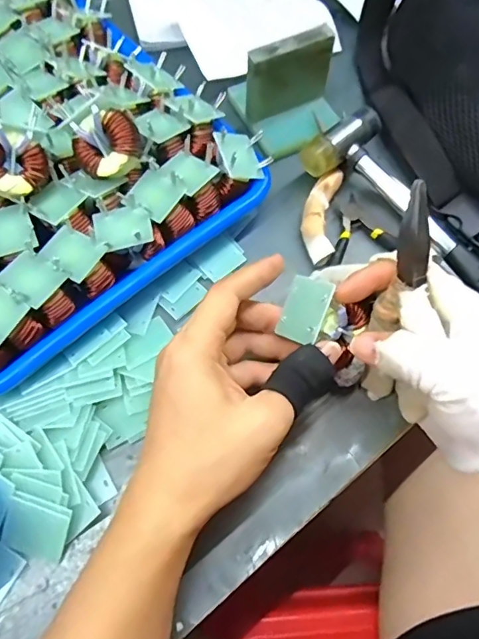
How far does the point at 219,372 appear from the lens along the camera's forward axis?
0.772ft

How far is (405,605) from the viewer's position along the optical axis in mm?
457

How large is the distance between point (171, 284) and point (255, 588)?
2.519ft

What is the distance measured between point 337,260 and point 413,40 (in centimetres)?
19.3

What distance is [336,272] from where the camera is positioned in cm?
28.1

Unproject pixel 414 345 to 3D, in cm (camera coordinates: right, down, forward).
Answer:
(8.6, 1.3, 24.2)

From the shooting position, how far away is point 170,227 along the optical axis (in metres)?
0.319

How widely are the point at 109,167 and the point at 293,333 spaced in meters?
0.152

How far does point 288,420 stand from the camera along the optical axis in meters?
0.233

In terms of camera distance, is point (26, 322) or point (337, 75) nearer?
point (26, 322)

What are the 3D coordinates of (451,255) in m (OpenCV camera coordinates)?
(0.141, -0.042, 0.327)

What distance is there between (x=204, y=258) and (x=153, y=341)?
2.69 inches

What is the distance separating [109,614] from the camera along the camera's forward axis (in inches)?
8.59

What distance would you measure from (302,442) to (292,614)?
0.308m

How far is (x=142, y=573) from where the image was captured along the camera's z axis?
0.727 feet

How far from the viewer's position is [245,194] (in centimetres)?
33.4

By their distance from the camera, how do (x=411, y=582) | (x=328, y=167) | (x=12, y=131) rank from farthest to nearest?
(x=411, y=582) → (x=328, y=167) → (x=12, y=131)

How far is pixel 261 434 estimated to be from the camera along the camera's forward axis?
223 millimetres

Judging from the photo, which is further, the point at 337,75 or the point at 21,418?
the point at 337,75

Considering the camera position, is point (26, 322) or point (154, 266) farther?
point (154, 266)

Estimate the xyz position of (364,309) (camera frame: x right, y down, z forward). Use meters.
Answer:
(0.071, -0.005, 0.280)

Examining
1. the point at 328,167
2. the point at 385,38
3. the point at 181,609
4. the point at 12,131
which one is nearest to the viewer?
the point at 181,609
